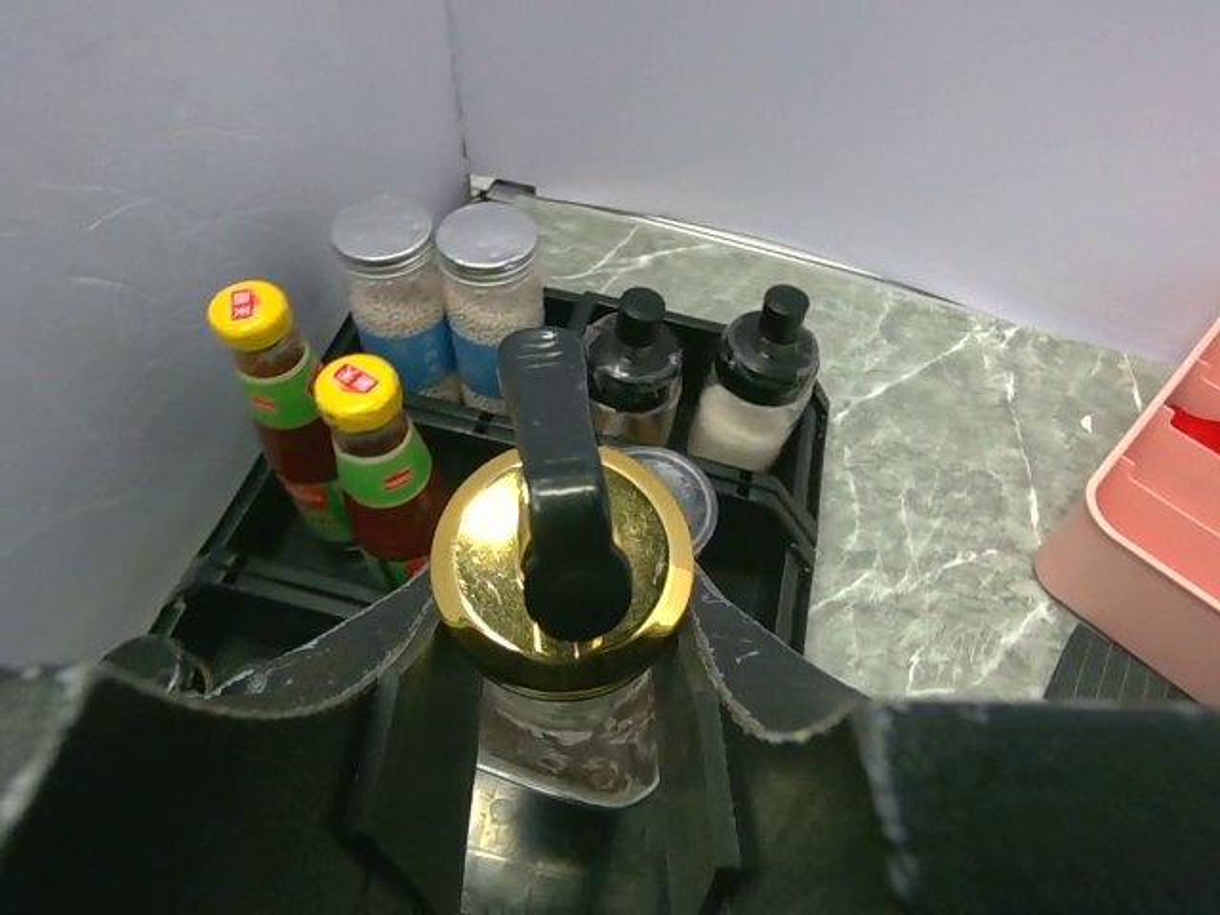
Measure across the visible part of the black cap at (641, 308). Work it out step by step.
True span ≈ 3.0 cm
Opposite edges: (635, 345), (645, 289)
Apparent span = sqrt((645 - 635)^2 + (345 - 289)^2) = 57 px
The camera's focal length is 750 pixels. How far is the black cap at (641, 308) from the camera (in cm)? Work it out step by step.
Distance = focal length * true span / apparent span = 750 * 3.0 / 57 = 39.5 cm
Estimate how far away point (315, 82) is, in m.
0.46
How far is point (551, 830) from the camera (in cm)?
37.7
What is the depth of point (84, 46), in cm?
31.4
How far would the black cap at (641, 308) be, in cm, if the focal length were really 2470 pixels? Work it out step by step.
Distance = focal length * true span / apparent span = 2470 * 3.0 / 57 = 130.0 cm
